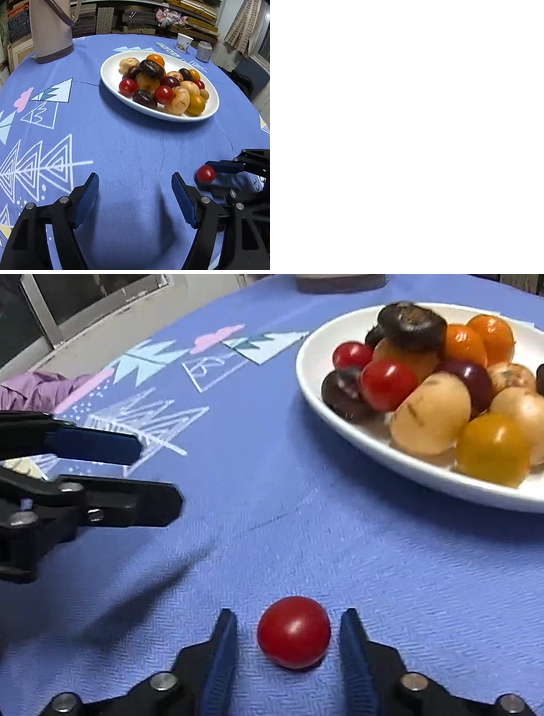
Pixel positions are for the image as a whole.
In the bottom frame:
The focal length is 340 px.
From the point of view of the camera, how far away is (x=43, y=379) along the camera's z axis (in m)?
0.748

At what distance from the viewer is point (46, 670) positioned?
13.4 cm

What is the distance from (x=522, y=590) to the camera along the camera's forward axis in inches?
4.40

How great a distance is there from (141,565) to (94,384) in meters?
0.342

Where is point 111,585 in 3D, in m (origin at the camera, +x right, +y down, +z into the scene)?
(-0.090, 0.048, 0.166)

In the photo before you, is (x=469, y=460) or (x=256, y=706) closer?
(x=256, y=706)

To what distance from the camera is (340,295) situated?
1.445 feet

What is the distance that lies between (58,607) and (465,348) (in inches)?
11.94

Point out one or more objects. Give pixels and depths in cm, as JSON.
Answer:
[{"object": "red tomato", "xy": [293, 633], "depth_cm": 10.7}, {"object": "purple cloth", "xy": [30, 387], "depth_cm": 71.2}]

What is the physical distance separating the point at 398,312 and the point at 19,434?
22.3 cm

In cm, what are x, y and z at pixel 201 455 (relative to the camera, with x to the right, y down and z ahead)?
(-4.8, -2.8, 22.4)

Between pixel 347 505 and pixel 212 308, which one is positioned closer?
pixel 347 505

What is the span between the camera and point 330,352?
0.785 ft

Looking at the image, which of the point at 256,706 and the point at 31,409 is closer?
the point at 256,706

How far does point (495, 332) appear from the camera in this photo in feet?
0.606

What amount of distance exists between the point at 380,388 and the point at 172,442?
0.514 feet

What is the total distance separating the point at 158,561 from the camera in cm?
17.0

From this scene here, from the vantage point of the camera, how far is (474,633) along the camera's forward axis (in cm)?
10.7
